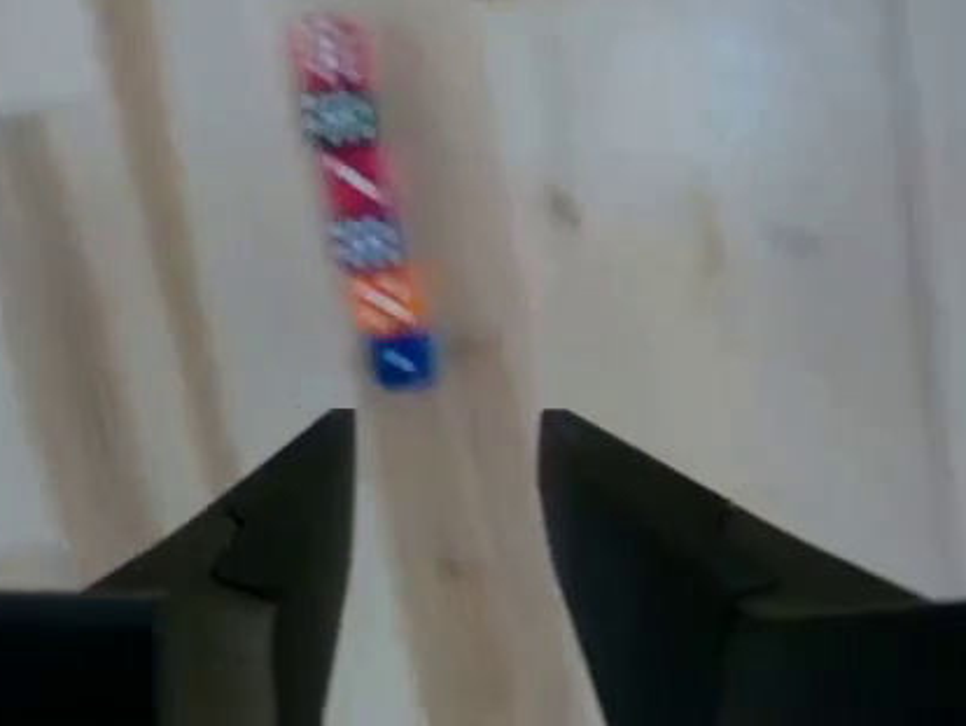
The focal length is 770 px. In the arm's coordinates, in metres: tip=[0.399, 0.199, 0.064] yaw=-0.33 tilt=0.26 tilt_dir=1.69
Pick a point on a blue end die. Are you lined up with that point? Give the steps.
Blue end die: pixel (404, 355)
Spot straight below the gripper: (463, 350)
Offset right in the image ~ -0.013 m
Offset up in the image ~ 0.001 m
Image right, in the arm's axes = (cos(yaw), sin(yaw)) = (cos(-0.33), sin(-0.33)) = (0.946, -0.324)
Image up, in the arm's axes = (-sin(yaw), cos(yaw)) = (0.324, 0.946)
Move = offset right * image right + offset up * image up = -0.013 * (0.946, -0.324) + 0.001 * (0.324, 0.946) = (-0.012, 0.005) m
Target = tip + move = (0.399, 0.199) + (-0.012, 0.005) = (0.387, 0.204) m
Distance to move = sqrt((-0.012)**2 + 0.005**2) = 0.013 m
Lined up (within 0.02 m)? 0.013 < 0.02, so yes
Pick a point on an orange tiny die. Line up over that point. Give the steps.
Orange tiny die: pixel (388, 306)
Spot straight below the gripper: (463, 350)
Offset right in the image ~ -0.017 m
Offset up in the image ~ 0.012 m
Image right, in the arm's axes = (cos(yaw), sin(yaw)) = (cos(-0.33), sin(-0.33)) = (0.946, -0.324)
Image up, in the arm's axes = (-sin(yaw), cos(yaw)) = (0.324, 0.946)
Move = offset right * image right + offset up * image up = -0.017 * (0.946, -0.324) + 0.012 * (0.324, 0.946) = (-0.012, 0.017) m
Target = tip + move = (0.399, 0.199) + (-0.012, 0.017) = (0.387, 0.216) m
Distance to move = sqrt((-0.012)**2 + 0.017**2) = 0.021 m
Lined up before moving (within 0.02 m)? 0.021 >= 0.02, so no
